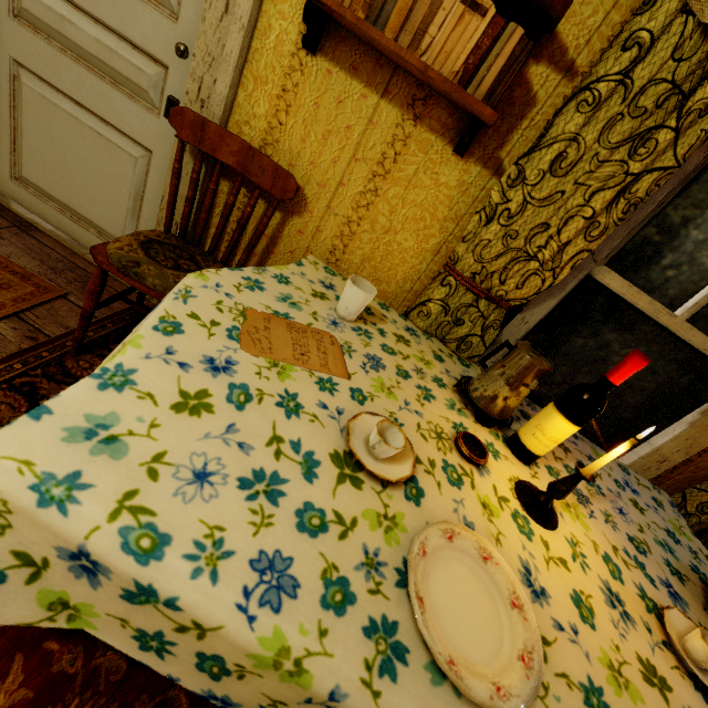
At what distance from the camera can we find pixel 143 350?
2.43ft

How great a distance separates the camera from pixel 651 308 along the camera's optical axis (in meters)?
1.46

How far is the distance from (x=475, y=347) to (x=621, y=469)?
835 mm

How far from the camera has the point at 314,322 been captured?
3.81 feet

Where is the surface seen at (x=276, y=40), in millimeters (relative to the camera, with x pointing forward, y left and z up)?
(1366, 301, 1210)

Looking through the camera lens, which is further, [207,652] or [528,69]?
[528,69]

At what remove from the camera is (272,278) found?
124cm

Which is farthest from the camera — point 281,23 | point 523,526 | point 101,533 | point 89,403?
point 281,23

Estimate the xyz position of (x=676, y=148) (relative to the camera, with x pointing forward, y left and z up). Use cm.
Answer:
(108, -99, 63)

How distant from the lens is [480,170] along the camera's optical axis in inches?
54.4

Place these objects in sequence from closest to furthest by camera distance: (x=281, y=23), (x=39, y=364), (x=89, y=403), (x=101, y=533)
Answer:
(x=101, y=533)
(x=89, y=403)
(x=281, y=23)
(x=39, y=364)

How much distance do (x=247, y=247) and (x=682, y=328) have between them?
6.19ft

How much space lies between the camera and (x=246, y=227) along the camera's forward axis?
174 cm

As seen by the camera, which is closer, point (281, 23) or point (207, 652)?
point (207, 652)

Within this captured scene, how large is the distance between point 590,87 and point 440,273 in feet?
2.37

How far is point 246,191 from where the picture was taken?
1.66 metres

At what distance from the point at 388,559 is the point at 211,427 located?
0.42 m

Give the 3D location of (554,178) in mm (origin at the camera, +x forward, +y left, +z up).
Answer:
(1194, -677, 592)

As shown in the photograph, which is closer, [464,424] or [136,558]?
[136,558]

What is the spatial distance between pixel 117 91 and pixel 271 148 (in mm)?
827

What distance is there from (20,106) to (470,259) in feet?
7.89

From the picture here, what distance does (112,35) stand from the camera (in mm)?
1576

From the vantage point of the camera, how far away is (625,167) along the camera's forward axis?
1.13 m
